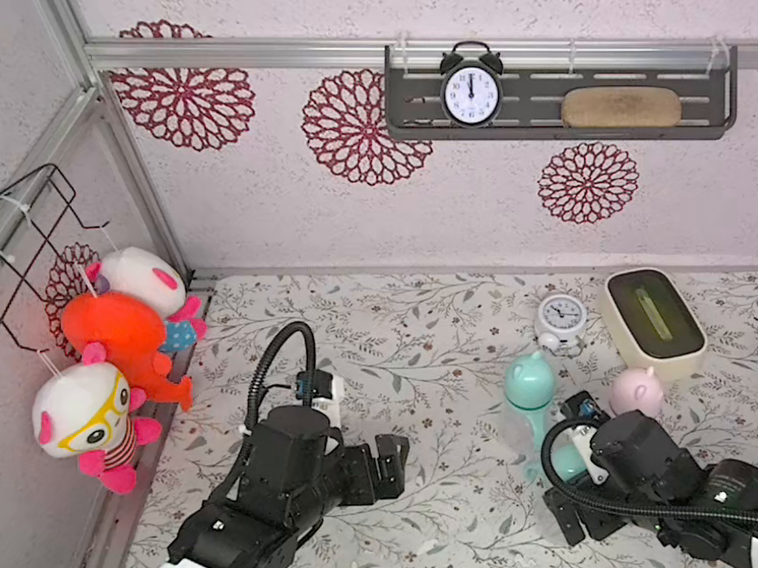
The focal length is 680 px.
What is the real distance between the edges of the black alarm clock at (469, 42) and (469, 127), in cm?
11.8
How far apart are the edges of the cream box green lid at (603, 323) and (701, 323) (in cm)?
15.4
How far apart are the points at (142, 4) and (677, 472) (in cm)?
89.6
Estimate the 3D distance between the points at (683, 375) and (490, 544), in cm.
41.0
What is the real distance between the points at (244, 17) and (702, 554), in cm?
87.3
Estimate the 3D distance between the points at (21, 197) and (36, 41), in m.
0.232
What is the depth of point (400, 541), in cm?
91.6
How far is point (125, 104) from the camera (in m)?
1.015
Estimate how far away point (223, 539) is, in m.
0.550
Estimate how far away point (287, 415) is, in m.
0.615
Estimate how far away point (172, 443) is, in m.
1.014
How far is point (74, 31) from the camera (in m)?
0.902
